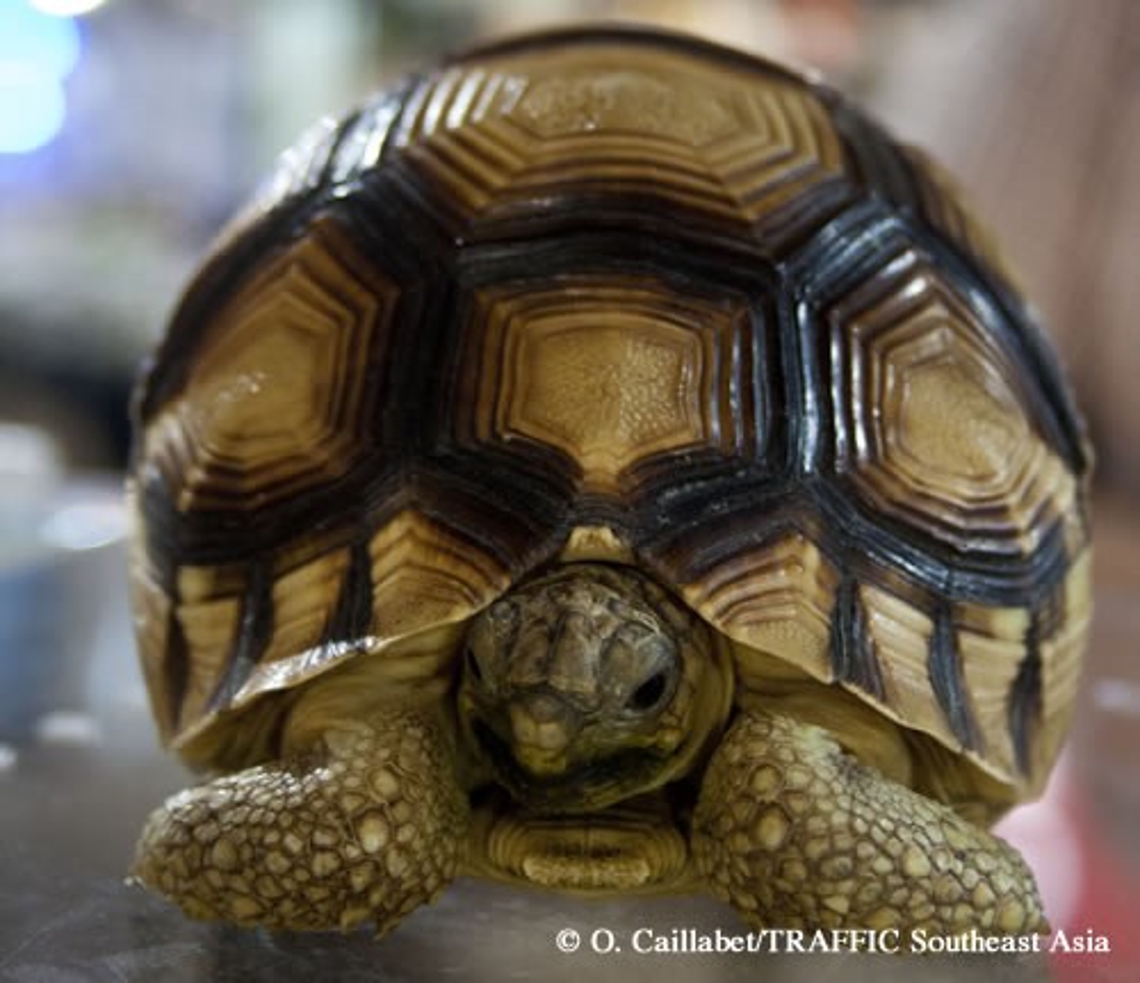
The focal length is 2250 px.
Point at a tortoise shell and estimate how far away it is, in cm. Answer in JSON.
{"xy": [616, 400], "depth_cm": 24.2}
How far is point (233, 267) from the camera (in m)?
0.281
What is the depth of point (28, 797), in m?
0.281
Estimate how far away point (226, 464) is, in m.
0.260
